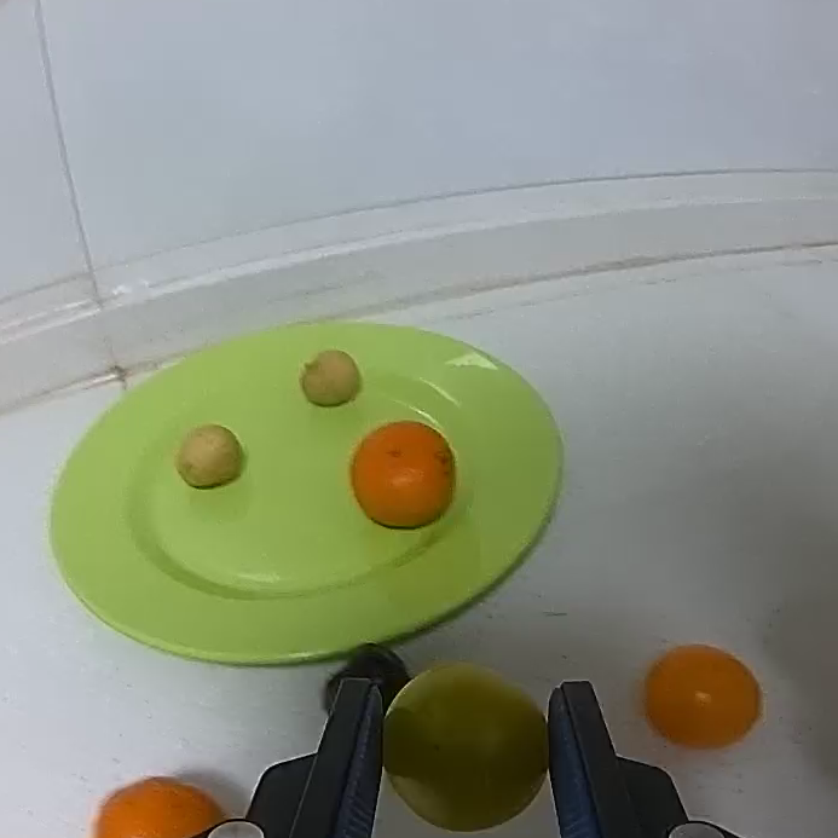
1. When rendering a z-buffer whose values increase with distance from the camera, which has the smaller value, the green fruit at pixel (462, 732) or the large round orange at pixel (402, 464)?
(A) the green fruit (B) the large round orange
(A) the green fruit
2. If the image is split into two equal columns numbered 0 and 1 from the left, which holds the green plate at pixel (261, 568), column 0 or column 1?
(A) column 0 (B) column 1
(A) column 0
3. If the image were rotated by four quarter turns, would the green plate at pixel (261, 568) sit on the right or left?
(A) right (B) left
(B) left
